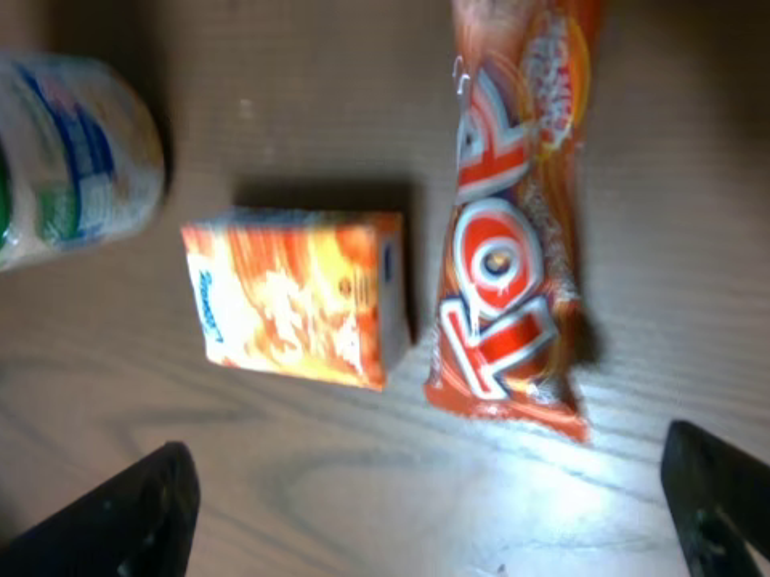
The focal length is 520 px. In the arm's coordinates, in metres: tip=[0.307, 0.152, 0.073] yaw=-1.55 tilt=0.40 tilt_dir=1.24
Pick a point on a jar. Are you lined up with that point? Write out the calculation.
Jar: at (4, 161)
Spot straight below the gripper: (489, 360)
Error right in the picture ≈ -0.139 m
Error up in the picture ≈ 0.052 m
Picture right, in the arm's axes = (cos(yaw), sin(yaw)) = (cos(-1.55), sin(-1.55)) = (0.021, -1.000)
Picture up, in the arm's axes = (-sin(yaw), cos(yaw)) = (1.000, 0.021)
Move = error right · picture right + error up · picture up = -0.139 · (0.021, -1.000) + 0.052 · (1.000, 0.021) = (0.049, 0.140) m
Target = tip + move = (0.307, 0.152) + (0.049, 0.140) = (0.356, 0.292) m
Length of the move = √(0.049² + 0.140²) = 0.148 m
Lined up (within 0.02 m)? 0.148 ≥ 0.02, so no
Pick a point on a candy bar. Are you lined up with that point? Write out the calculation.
Candy bar: at (509, 273)
Spot straight below the gripper: (489, 360)
Error right in the picture ≈ 0.004 m
Error up in the picture ≈ 0.025 m
Picture right, in the arm's axes = (cos(yaw), sin(yaw)) = (cos(-1.55), sin(-1.55)) = (0.021, -1.000)
Picture up, in the arm's axes = (-sin(yaw), cos(yaw)) = (1.000, 0.021)
Move = error right · picture right + error up · picture up = 0.004 · (0.021, -1.000) + 0.025 · (1.000, 0.021) = (0.025, -0.003) m
Target = tip + move = (0.307, 0.152) + (0.025, -0.003) = (0.332, 0.149) m
Length of the move = √(0.025² + (-0.003)²) = 0.025 m
Lined up (within 0.02 m)? 0.025 ≥ 0.02, so no
